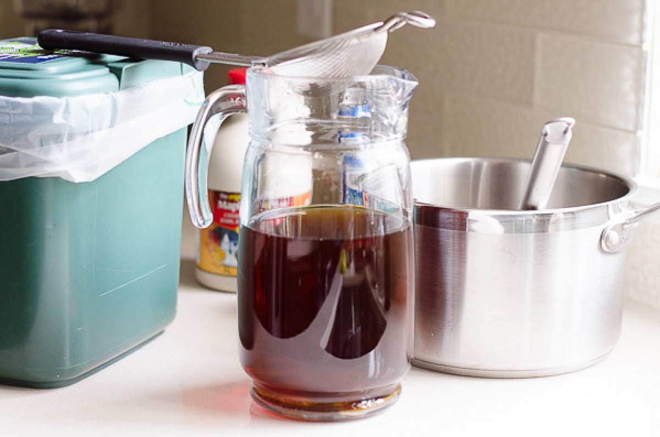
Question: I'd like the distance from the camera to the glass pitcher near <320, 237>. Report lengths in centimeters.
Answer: 105.8

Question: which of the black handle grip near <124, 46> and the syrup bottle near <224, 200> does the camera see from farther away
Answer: syrup bottle

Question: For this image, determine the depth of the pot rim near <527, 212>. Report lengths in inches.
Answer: 44.2

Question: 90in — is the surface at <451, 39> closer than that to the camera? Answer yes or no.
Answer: yes

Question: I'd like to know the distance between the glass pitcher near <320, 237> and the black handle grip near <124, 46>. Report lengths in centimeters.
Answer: 20.8

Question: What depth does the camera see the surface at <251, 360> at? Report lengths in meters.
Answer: 1.098

